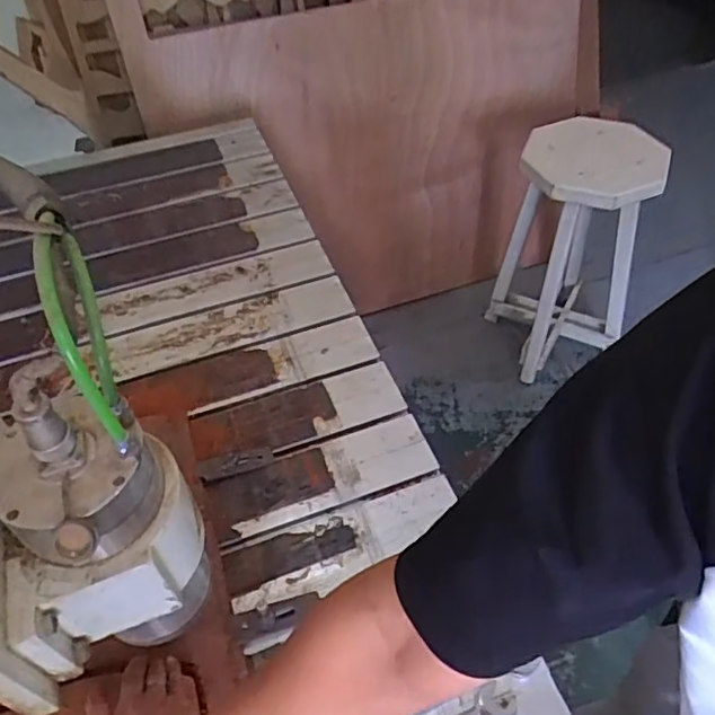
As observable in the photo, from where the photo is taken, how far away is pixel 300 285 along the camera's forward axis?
1.022 metres

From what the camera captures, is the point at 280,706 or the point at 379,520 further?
the point at 379,520

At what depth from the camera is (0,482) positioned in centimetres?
39.3

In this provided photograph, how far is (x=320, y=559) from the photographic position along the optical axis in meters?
0.724

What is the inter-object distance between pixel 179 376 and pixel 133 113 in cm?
104.4

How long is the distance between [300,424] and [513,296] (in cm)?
122.9

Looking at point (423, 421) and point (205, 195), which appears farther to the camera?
point (423, 421)

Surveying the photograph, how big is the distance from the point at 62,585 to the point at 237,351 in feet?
1.823

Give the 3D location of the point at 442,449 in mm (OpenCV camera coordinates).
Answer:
(227, 245, 1694)

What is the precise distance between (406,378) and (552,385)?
16.39 inches

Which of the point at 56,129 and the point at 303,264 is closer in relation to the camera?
the point at 303,264

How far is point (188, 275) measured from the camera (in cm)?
106.0

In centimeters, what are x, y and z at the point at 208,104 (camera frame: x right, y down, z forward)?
(-38.7, -65.5, 164.7)

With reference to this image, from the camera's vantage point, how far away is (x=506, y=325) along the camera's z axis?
192.5 cm

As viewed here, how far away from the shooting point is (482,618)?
311 mm

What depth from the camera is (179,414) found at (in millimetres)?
854

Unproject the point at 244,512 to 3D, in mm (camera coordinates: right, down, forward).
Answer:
(-136, 186, 764)

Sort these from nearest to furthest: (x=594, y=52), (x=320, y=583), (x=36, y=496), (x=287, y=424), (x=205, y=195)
1. (x=36, y=496)
2. (x=320, y=583)
3. (x=287, y=424)
4. (x=205, y=195)
5. (x=594, y=52)

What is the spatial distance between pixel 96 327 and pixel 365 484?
458 millimetres

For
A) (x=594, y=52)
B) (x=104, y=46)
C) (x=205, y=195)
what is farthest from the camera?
(x=594, y=52)

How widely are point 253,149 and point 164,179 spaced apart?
7.43 inches

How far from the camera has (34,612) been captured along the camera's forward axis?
1.310 ft

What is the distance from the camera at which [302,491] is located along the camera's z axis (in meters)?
0.778
